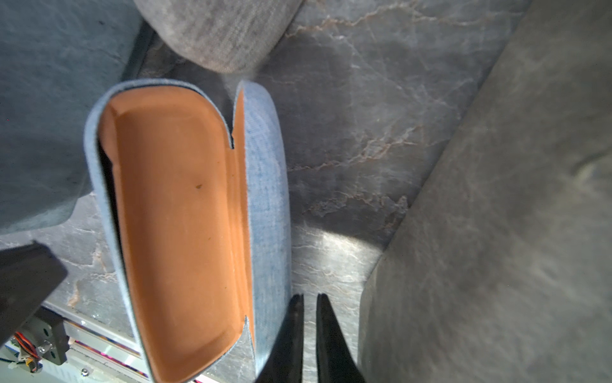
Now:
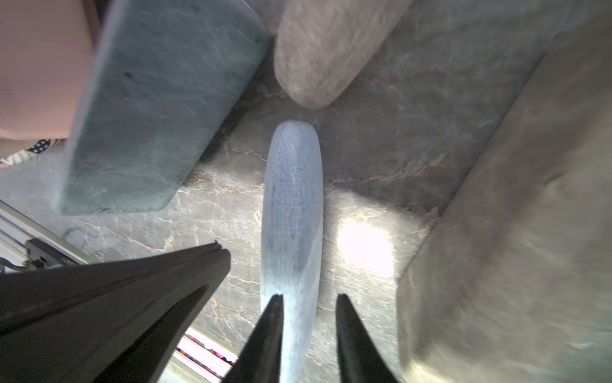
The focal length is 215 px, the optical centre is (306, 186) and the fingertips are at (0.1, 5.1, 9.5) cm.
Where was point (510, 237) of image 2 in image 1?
[509, 261]
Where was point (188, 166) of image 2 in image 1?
[80, 164]
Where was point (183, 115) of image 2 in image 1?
[29, 90]
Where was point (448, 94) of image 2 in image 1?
[415, 44]
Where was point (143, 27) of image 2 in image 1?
out of view
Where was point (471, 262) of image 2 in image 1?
[446, 288]
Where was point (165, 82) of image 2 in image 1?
out of view
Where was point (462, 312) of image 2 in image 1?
[434, 367]
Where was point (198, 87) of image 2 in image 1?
[37, 43]
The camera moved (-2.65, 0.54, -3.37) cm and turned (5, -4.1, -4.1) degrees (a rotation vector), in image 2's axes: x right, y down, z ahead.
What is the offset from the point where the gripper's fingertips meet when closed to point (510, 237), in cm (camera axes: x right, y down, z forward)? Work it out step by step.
In image 1: (509, 261)
Lens distortion: small
Without the rotation = (509, 261) rotated by (-5, 4.1, 4.1) degrees = (542, 306)
Parallax in y = 306 − 237 = 69 px
Pixels from centre = 306 − 186 = 120 px
Depth = (focal length × move down − pixels from centre × move ahead) ÷ parallax = (215 × 0.54 − 120 × (-3.37)) ÷ 69 = (116.1 − (-404.4)) ÷ 69 = 520.5 ÷ 69 = 7.5 cm
Right of the camera = (x − centre x) × depth ÷ focal length = (510 − 306) × 7.5 ÷ 215 = 7.1 cm
Down from the camera = (y − centre y) × depth ÷ focal length = (237 − 186) × 7.5 ÷ 215 = 1.8 cm
Offset = (right, down, depth) − fingertips = (7.1, 1.8, 7.5) − (0.1, 5.1, 9.5) = (7.0, -3.3, -2.0) cm
If I closed now, would that point be between the fingertips? no
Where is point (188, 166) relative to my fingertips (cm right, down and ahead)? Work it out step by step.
In image 1: (80, 164)
Lens distortion: small
Without the rotation = (80, 164) rotated by (-5, 4.1, 4.1) degrees = (113, 169)
Parallax in x = 113 − 188 = -75 px
Pixels from centre = 113 − 306 = -193 px
Depth = (focal length × move right − pixels from centre × move ahead) ÷ parallax = (215 × (-2.65) − (-193) × (-3.37)) ÷ (-75) = (-569.75 − 650.41) ÷ (-75) = -1220.16 ÷ (-75) = 16.3 cm
Right of the camera = (x − centre x) × depth ÷ focal length = (188 − 306) × 16.3 ÷ 215 = -8.9 cm
Down from the camera = (y − centre y) × depth ÷ focal length = (166 − 186) × 16.3 ÷ 215 = -1.5 cm
Offset = (right, down, depth) − fingertips = (-8.9, -1.5, 16.3) − (0.1, 5.1, 9.5) = (-9.0, -6.6, 6.8) cm
If I closed now, would that point be between the fingertips? no
